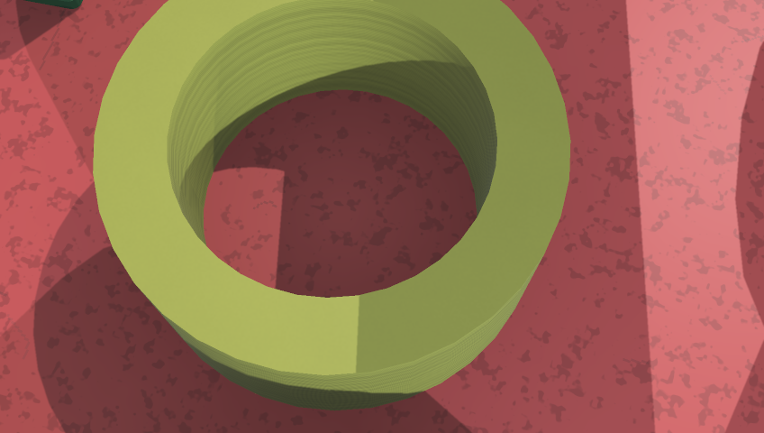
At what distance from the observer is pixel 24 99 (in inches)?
10.75

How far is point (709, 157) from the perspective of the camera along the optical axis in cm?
26.7

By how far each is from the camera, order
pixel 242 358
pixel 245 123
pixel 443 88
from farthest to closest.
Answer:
pixel 245 123
pixel 443 88
pixel 242 358

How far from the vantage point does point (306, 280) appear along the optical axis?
25.4 centimetres

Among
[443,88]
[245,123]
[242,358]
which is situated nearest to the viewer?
[242,358]

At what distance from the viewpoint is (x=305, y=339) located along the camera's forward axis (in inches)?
7.87

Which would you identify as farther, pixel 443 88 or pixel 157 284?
pixel 443 88

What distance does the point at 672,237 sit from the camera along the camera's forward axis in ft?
0.850

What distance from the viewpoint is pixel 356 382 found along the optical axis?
0.208m

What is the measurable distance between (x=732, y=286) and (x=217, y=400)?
0.462 feet

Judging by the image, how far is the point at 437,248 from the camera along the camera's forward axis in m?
0.258

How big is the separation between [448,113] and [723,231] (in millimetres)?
83

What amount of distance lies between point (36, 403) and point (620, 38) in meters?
0.194

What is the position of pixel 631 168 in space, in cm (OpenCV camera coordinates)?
(7.1, -1.4, 26.6)

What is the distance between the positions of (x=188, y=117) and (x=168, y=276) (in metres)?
0.046

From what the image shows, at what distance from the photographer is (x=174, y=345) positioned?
24.8cm

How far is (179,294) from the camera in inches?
8.00

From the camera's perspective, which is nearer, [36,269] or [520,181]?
[520,181]

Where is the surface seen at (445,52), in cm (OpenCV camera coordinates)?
(1.6, -4.0, 23.2)

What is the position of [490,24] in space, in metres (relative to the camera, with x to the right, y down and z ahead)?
(0.026, -0.046, 0.227)

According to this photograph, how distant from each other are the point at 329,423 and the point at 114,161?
8.5 centimetres
